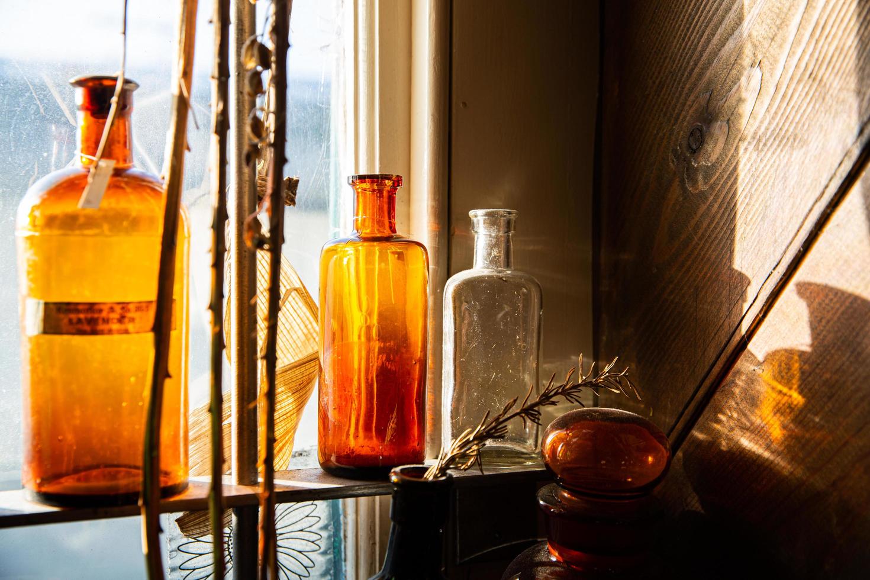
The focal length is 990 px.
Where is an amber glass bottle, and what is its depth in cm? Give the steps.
Position in the image: (96, 320)
Edges: (96, 77), (96, 504)
Size in the image = 504 - 77 = 427 px
True size ≈ 21.1 cm
Depth = focal length * true size / size in the image = 990 * 21.1 / 427 = 48.9 cm
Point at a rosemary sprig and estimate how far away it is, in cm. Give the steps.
Position in the image: (528, 412)
Edges: (424, 476), (627, 369)
Size in the image = sqrt((627 - 424)^2 + (476 - 369)^2) = 229 px
True size ≈ 12.0 cm
Depth = focal length * true size / size in the image = 990 * 12.0 / 229 = 51.9 cm
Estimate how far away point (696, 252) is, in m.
0.581
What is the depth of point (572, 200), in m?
0.671
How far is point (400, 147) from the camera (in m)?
0.640
